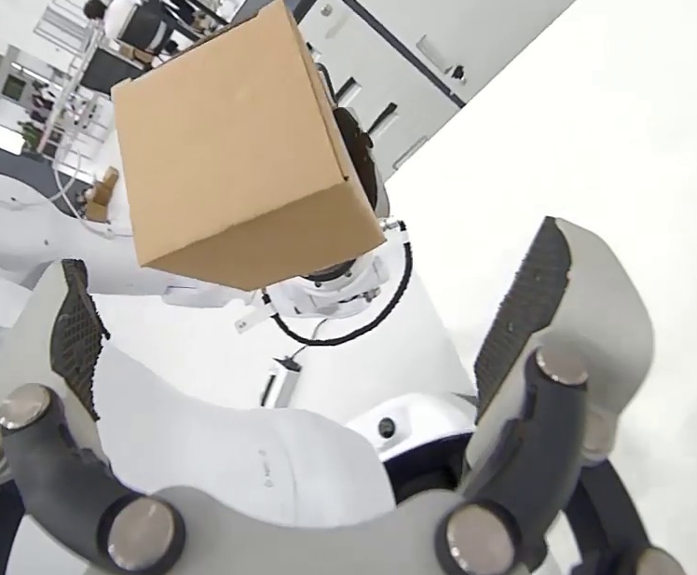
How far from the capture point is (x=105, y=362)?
375 millimetres

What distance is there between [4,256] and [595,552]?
1.679ft

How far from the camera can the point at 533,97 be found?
67.1cm

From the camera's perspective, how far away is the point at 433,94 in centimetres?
110.8

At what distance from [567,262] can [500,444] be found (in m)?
0.04

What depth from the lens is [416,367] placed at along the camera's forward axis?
5.046 feet

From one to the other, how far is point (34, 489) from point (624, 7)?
815 millimetres

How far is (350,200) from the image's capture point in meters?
0.15

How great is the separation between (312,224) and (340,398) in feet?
5.41

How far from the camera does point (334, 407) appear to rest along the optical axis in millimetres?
1763

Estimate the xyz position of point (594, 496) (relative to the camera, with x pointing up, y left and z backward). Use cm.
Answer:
(-3.6, -4.3, -8.2)

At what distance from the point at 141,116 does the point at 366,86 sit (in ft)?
3.21

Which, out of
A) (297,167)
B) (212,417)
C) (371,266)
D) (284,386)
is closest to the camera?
(297,167)

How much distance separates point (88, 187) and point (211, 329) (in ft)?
8.80

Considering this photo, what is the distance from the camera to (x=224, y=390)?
2.29 meters

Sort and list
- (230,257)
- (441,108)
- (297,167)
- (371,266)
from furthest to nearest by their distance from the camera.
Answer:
(441,108)
(371,266)
(230,257)
(297,167)

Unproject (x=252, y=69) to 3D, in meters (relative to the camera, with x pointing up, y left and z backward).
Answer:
(0.077, 0.035, -0.150)

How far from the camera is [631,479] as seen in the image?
0.47 m

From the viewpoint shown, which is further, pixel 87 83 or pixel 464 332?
pixel 87 83

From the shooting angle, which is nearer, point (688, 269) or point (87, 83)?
point (688, 269)

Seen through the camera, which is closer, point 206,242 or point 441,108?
point 206,242

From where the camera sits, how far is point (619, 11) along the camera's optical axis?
1.971 feet

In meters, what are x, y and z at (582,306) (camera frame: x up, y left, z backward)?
(-0.004, -0.043, -0.084)
